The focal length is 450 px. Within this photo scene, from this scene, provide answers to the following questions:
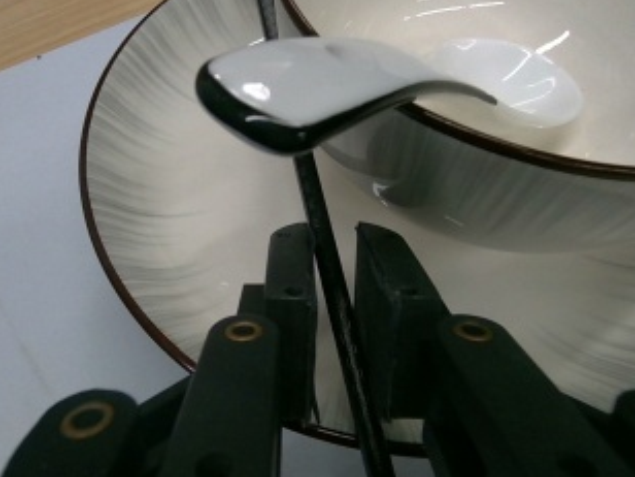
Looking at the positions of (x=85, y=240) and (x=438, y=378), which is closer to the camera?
(x=438, y=378)

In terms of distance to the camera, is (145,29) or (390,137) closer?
(390,137)

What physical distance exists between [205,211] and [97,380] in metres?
0.057

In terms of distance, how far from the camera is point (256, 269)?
0.128m

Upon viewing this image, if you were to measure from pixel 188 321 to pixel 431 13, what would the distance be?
0.359 feet

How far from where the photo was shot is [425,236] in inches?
5.33

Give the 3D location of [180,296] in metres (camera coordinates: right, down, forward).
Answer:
(-0.035, 0.014, 0.110)

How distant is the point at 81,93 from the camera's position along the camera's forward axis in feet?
0.564

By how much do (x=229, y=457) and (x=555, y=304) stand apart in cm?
10.4

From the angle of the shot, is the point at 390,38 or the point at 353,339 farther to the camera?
the point at 390,38

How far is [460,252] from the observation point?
0.133m

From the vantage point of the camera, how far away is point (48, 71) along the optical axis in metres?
0.178

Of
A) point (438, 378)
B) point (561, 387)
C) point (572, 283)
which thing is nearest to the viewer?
point (438, 378)

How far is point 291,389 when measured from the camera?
0.072 metres

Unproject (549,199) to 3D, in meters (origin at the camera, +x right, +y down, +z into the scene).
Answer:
(0.037, -0.006, 0.074)

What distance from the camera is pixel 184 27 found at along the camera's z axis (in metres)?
0.153

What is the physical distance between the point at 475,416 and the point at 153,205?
0.103 meters

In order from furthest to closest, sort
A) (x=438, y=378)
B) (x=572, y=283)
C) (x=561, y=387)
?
(x=572, y=283) → (x=561, y=387) → (x=438, y=378)

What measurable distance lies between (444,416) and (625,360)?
60 millimetres

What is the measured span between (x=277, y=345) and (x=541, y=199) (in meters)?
0.048

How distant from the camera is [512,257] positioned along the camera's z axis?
13.1 centimetres

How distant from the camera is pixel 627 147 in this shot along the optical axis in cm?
12.5

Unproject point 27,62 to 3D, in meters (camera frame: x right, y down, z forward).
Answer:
(-0.124, -0.075, 0.181)
